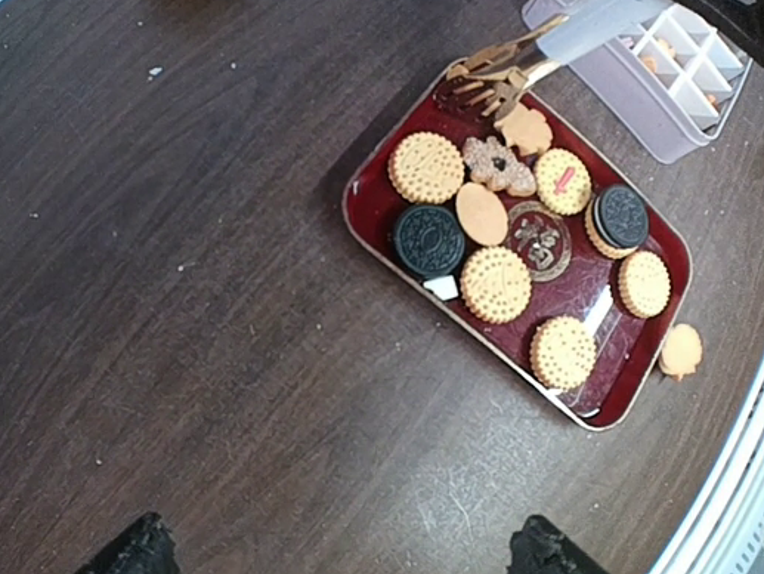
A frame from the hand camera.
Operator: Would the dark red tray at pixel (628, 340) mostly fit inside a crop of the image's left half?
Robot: No.
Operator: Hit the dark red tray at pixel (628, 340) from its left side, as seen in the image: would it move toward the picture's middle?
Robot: No.
